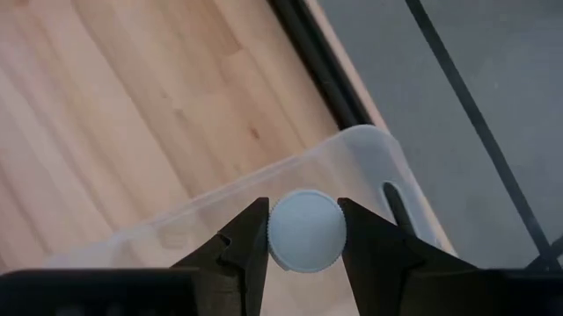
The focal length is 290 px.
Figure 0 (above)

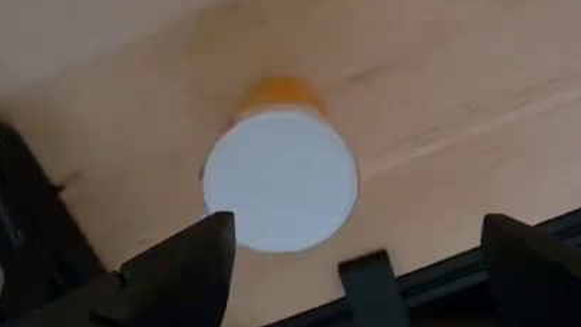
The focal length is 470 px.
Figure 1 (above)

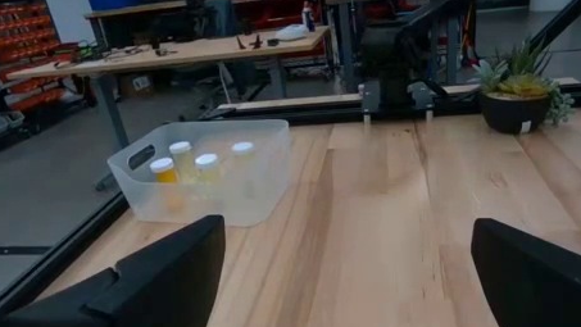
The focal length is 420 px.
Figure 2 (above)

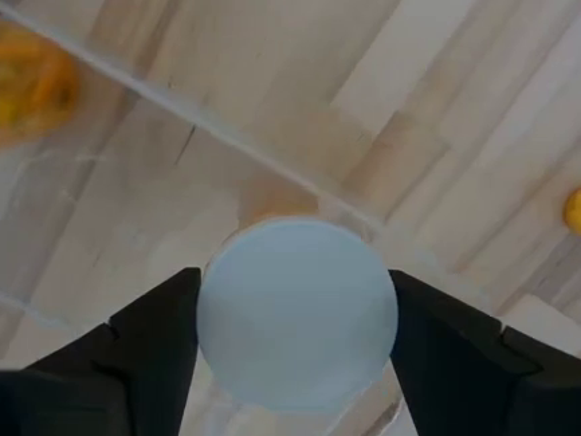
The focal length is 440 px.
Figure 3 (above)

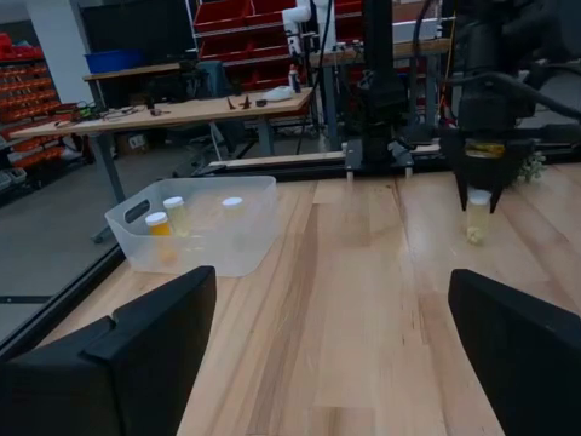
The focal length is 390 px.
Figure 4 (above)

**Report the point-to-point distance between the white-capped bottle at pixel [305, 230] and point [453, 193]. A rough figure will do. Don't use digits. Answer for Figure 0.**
One hundred twenty-five centimetres

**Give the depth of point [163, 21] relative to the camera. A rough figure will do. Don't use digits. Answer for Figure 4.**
Four hundred eighteen centimetres

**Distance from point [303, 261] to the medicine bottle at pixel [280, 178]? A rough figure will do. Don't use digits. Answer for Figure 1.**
Ten centimetres

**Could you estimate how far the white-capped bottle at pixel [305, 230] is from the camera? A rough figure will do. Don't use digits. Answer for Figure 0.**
Ten centimetres

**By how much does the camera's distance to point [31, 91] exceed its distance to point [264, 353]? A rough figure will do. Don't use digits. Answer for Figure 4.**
Three hundred eighty-four centimetres

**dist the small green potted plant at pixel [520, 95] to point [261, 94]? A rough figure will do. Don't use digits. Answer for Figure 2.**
Three hundred four centimetres

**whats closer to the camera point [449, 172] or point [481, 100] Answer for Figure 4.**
Point [481, 100]

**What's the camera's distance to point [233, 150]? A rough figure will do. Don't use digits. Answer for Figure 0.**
Twenty-two centimetres

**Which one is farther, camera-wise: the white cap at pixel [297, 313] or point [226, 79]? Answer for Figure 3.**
Point [226, 79]

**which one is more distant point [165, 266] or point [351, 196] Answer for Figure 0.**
Point [351, 196]

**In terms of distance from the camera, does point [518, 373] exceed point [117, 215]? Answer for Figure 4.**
No

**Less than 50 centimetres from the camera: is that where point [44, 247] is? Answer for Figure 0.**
Yes

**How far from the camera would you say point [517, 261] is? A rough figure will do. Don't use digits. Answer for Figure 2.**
Eight centimetres

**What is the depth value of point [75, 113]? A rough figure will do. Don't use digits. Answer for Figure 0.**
Twenty centimetres

